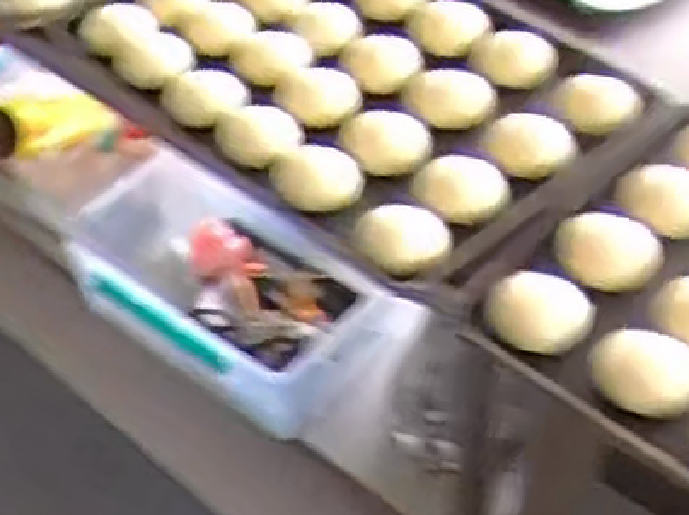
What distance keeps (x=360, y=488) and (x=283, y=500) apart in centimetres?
12.0

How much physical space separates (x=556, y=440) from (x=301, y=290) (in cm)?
52.2

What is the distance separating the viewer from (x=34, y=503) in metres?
2.114

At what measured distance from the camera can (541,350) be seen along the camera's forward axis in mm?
1042

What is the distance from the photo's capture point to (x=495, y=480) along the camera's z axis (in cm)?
169.9

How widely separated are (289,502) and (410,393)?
0.252m

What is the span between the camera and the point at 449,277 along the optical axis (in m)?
1.060

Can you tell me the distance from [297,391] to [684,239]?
72.1 cm

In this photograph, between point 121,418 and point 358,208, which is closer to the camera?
point 358,208

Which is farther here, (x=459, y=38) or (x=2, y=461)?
(x=2, y=461)

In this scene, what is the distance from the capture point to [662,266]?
3.537 ft

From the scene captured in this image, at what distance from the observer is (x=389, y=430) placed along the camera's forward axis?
171.7cm

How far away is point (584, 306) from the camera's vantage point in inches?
40.57

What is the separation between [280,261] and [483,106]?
0.863 meters

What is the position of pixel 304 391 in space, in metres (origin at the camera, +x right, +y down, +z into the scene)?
(-0.059, 0.195, 1.674)

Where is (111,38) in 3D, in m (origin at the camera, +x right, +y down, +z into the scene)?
(-0.267, -0.252, 1.307)

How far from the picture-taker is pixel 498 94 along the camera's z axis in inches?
48.22

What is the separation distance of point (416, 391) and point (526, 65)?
58.4 cm

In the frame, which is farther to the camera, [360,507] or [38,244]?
[38,244]

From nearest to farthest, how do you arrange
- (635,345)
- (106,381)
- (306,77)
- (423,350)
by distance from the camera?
(635,345)
(306,77)
(423,350)
(106,381)

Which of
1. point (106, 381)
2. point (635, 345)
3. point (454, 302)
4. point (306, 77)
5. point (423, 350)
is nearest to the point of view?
point (635, 345)

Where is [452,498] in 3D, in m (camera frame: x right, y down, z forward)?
(0.159, 0.356, 1.704)

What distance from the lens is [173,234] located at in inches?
83.12
